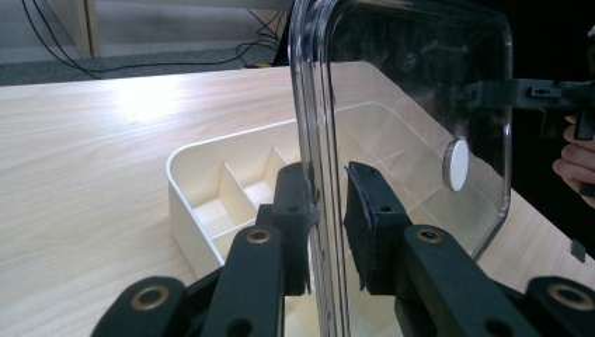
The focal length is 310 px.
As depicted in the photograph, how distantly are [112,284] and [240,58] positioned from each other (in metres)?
1.684

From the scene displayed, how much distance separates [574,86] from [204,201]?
1.142ft

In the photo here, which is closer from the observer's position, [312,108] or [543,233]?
[312,108]

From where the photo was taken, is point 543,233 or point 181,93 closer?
point 181,93

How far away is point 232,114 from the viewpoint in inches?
15.59

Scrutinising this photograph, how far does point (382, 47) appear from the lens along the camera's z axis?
0.566ft

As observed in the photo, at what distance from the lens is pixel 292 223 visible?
78mm

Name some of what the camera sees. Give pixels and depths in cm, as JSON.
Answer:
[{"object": "box", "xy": [211, 174], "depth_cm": 27.4}]

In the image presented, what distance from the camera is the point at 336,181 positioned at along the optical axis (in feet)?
0.301

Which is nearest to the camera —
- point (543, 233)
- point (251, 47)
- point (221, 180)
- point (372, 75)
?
point (372, 75)

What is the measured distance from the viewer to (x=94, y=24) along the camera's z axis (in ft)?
4.043

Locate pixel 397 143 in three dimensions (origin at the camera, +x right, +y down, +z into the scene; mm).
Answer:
(65, -16, 199)

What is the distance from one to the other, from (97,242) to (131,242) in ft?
0.078

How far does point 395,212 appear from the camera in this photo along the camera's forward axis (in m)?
0.075

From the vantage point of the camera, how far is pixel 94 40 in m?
1.263

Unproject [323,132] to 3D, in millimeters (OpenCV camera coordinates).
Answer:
(8, -11, 91)

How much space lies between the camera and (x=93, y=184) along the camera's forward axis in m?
0.268

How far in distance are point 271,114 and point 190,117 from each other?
4.40 inches
